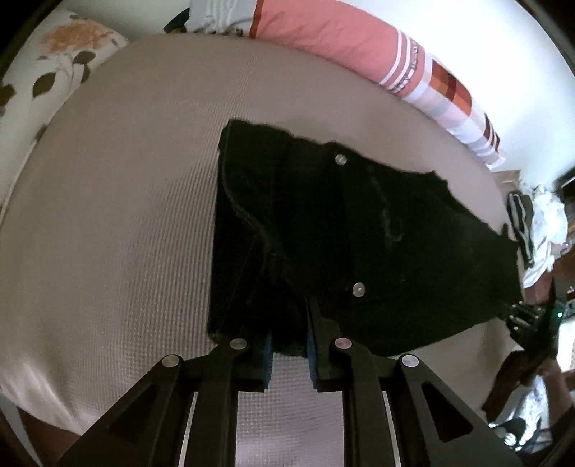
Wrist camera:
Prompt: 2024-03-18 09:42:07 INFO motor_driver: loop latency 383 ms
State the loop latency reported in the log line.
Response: 383 ms

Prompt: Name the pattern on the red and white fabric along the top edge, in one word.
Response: Striped

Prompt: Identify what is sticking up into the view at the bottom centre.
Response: Black gripper fingers

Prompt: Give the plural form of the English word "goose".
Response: Geese

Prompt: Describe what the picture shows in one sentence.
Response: A black gripper reaches toward a crumpled dark cloth lying on a beige surface, with patterned fabrics around the edges.

Prompt: Checking: how far is the beige-sheeted bed near (125, 215) from my camera right now in cm? No need to be exact.
Response: 12cm.

